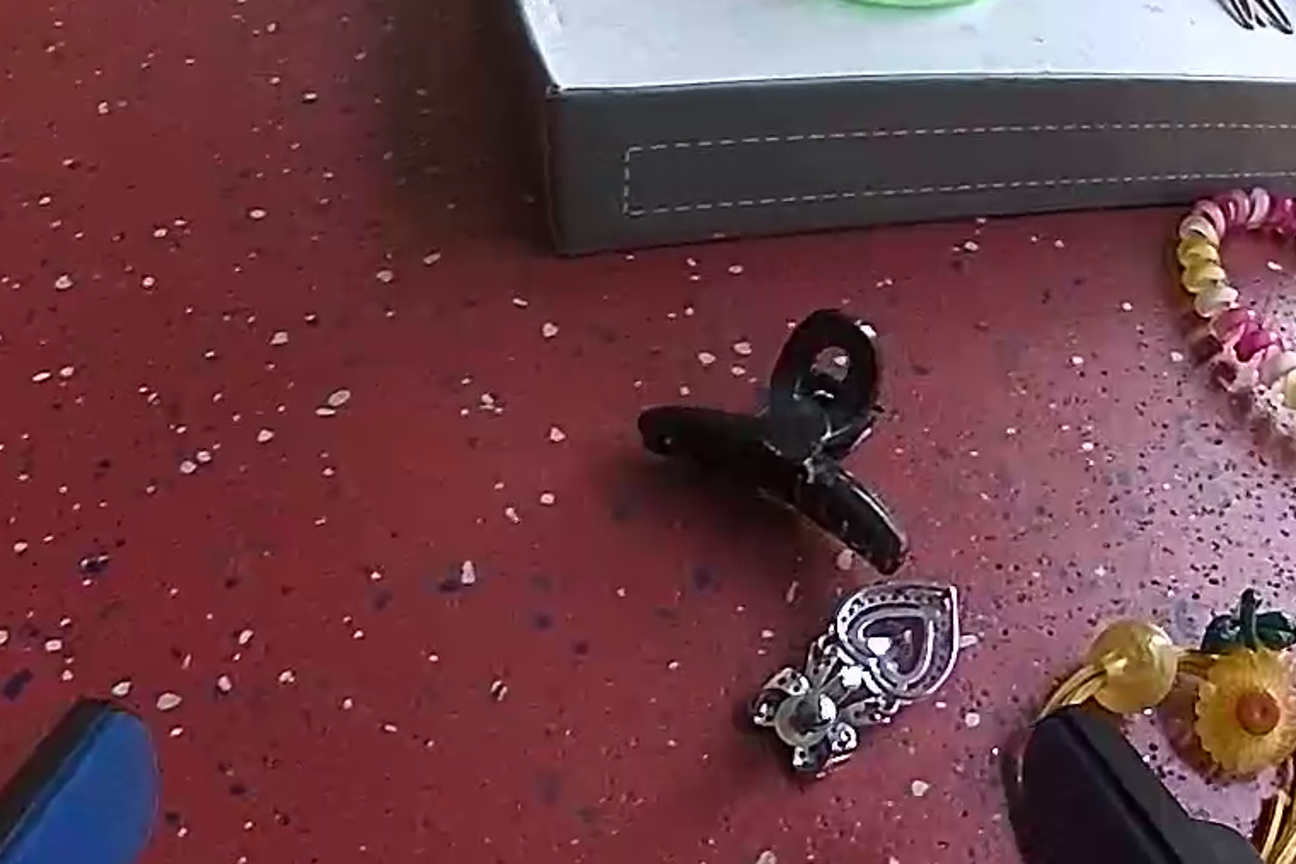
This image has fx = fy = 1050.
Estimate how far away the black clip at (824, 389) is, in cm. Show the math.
Actual size: about 2.8 cm
Edge pixels: (767, 497), (860, 322)
Size in the image = sqrt((860 - 767)^2 + (497 - 322)^2) = 198 px
Distance = focal length * actual size / size in the image = 1050 * 2.8 / 198 = 14.8 cm
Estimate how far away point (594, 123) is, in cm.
16.4
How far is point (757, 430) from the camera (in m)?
0.147
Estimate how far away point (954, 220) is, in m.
0.195
